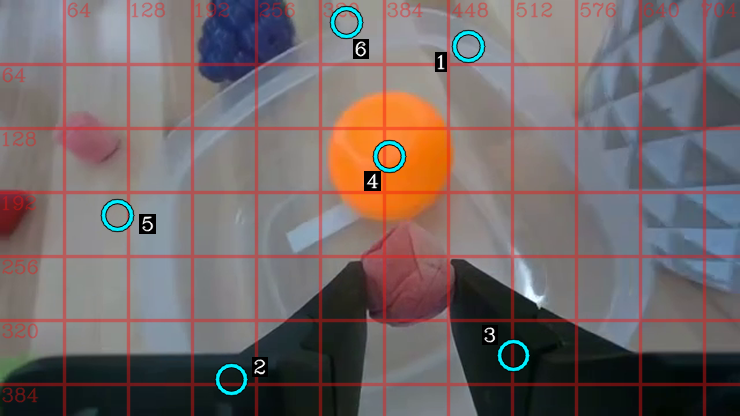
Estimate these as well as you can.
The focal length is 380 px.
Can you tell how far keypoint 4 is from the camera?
About 13.9 centimeters from the camera.
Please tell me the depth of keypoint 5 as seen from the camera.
Roughly 22.8 centimeters from the viewpoint.
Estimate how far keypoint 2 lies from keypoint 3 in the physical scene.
About 5.2 centimeters.
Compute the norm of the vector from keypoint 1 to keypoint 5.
Around 23.3 centimeters.
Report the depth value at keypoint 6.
That's 24.5 centimeters.
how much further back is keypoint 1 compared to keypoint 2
About 17.9 centimeters.
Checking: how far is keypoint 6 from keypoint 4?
That's roughly 15.0 centimeters.
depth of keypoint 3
The camera is 6.8 centimeters from keypoint 3.
